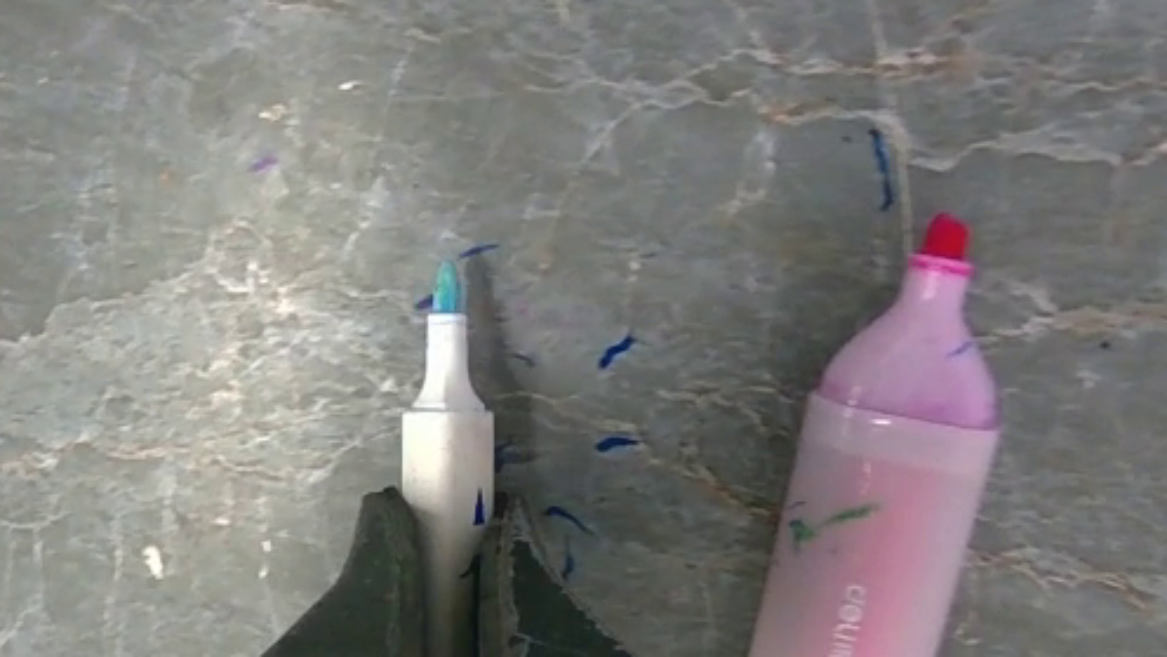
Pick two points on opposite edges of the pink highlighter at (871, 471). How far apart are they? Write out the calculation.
Real span: about 2.3 cm
Endpoints: (798, 454), (979, 497)
Apparent span = sqrt((979 - 798)^2 + (497 - 454)^2) = 186 px
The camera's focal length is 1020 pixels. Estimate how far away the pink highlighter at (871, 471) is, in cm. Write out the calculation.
Depth = focal length * real span / apparent span = 1020 * 2.3 / 186 = 12.6 cm
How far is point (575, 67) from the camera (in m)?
0.139
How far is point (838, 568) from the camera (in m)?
0.132
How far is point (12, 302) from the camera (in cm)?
16.3
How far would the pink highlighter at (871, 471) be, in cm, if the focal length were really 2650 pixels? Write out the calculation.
Depth = focal length * real span / apparent span = 2650 * 2.3 / 186 = 32.8 cm
